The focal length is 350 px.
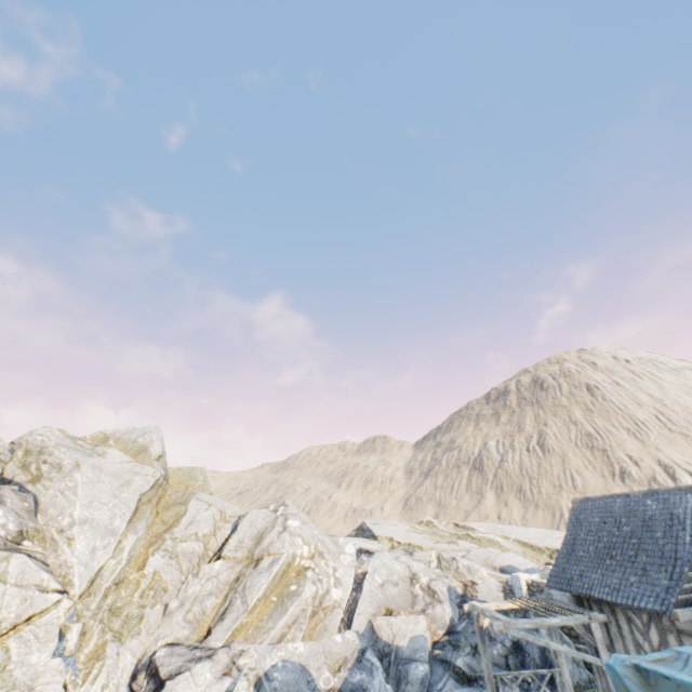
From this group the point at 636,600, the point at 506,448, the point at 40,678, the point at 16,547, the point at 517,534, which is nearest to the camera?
the point at 636,600

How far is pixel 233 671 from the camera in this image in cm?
1204

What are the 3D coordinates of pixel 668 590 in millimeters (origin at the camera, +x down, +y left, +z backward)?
(6879, -9066, -9719)

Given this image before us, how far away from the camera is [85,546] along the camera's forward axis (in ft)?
47.5

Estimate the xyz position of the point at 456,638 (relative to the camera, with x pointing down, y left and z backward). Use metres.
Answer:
(12.86, -4.87, -15.22)

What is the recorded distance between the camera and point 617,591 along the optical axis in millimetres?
10945

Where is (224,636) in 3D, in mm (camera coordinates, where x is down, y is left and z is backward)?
(11052, 4631, -13172)

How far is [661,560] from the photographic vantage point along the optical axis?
34.8ft

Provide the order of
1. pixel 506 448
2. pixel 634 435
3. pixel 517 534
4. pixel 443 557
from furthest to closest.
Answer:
pixel 506 448
pixel 634 435
pixel 517 534
pixel 443 557

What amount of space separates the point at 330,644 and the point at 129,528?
35.2ft

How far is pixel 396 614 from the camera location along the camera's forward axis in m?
16.1

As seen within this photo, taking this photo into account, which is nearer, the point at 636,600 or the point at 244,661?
the point at 636,600

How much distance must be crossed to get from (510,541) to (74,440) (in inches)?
1245

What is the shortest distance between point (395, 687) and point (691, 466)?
6365cm

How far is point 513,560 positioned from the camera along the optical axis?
73.5 ft

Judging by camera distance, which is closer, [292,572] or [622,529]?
[622,529]

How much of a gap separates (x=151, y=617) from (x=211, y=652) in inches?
144

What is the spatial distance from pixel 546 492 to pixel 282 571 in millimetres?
59022

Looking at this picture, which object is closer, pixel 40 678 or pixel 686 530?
pixel 686 530

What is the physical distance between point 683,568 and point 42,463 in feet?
81.5

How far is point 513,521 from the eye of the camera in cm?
5678

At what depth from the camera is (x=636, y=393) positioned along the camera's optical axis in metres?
74.2

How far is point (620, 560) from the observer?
11.7 metres
